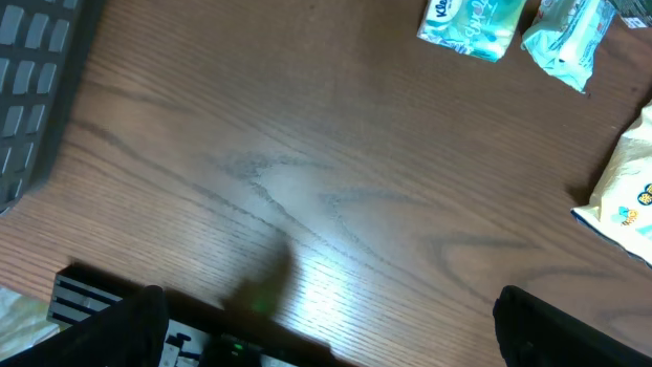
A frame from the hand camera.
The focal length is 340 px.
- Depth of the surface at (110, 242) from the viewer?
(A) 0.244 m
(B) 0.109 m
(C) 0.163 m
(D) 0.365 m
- D
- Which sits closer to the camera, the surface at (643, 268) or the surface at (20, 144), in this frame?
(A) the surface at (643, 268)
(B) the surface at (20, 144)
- B
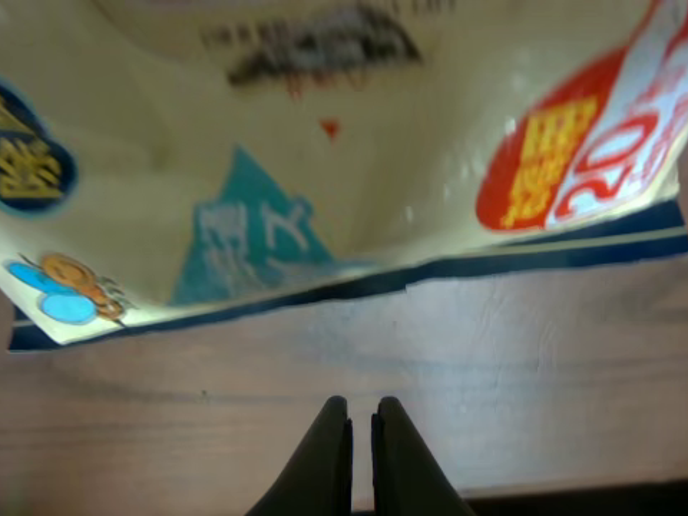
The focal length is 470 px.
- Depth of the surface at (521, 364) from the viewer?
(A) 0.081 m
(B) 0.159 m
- B
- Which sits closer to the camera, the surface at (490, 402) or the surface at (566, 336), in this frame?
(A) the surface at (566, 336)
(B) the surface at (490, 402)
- A
